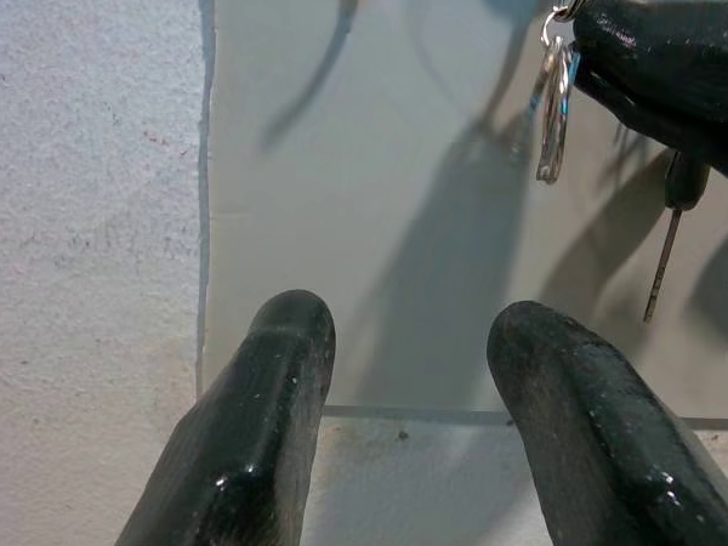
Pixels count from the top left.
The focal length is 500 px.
The 3D distance between point [28, 231] and point [704, 216] comes to 265 millimetres.
The distance between the lens and point [28, 231] is 182 millimetres.
Between point [704, 216] and point [102, 525], the one more in the foreground is point [704, 216].
